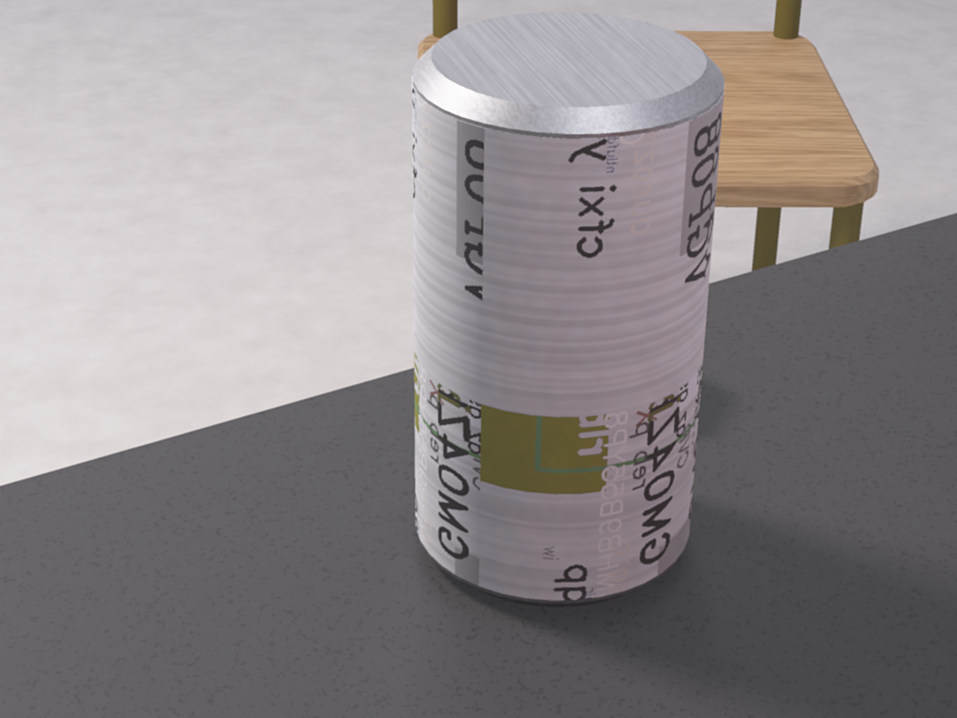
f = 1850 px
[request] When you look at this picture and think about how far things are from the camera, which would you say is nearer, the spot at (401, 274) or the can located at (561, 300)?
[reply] The can located at (561, 300).
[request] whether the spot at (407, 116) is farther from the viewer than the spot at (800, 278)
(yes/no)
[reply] Yes.
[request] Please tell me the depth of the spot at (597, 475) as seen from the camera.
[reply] Approx. 402 mm.
